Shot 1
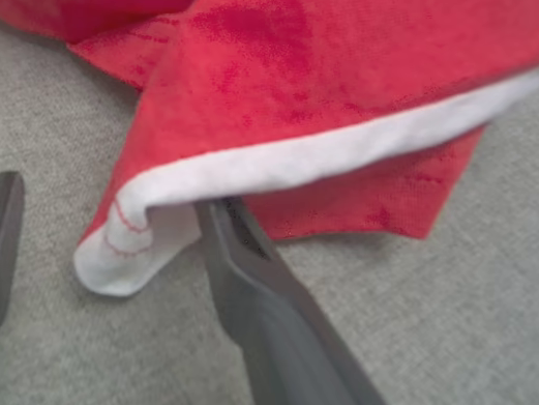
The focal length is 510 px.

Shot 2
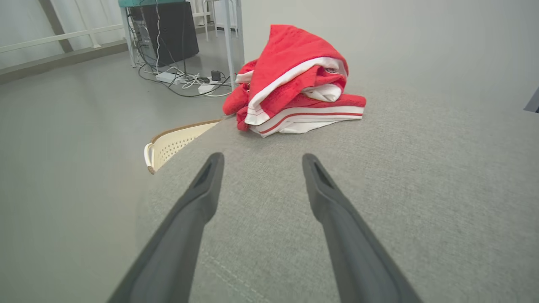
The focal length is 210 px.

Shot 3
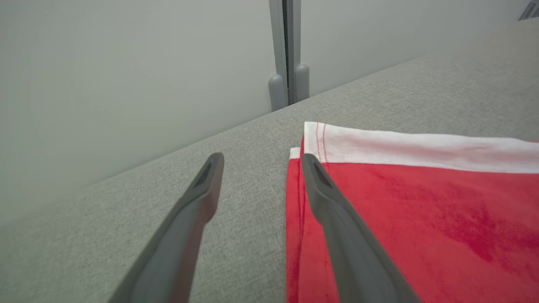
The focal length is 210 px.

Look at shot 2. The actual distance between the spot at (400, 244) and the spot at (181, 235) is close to 0.166 m.
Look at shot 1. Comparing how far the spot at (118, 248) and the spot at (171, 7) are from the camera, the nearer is the spot at (118, 248).
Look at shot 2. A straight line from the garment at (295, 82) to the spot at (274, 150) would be 0.088 m long.
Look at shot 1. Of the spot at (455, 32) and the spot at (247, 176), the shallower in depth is the spot at (247, 176).
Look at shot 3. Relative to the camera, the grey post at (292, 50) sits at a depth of 0.460 m.
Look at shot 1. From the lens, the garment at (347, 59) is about 0.102 m away.
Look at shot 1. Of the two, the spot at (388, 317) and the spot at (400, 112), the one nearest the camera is the spot at (400, 112).
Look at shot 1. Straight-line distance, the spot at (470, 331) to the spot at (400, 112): 0.059 m.
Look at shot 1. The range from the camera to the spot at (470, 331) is 0.137 m.
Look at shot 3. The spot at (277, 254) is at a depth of 0.133 m.
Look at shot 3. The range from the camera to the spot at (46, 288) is 0.142 m.
